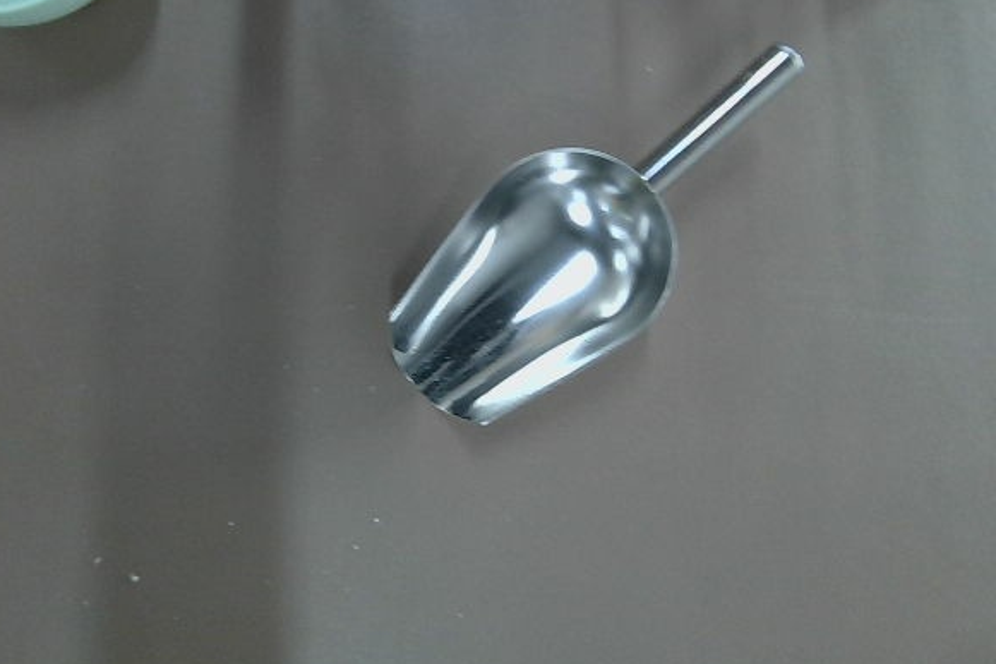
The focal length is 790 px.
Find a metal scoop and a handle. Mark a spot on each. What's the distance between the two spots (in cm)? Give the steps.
Metal scoop: at (552, 273), depth ~ 37.8 cm
Handle: at (780, 64), depth ~ 42.9 cm
Gap across the image ~ 17.2 cm
Depth gap = 42.9 - 37.8 = 5.1 cm
Total distance = sqrt(gap across the image**2 + depth gap**2) = sqrt(17.2**2 + 5.1**2) = 17.9 cm
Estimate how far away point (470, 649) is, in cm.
38.8
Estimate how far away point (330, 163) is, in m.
0.41
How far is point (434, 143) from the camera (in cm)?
41.5
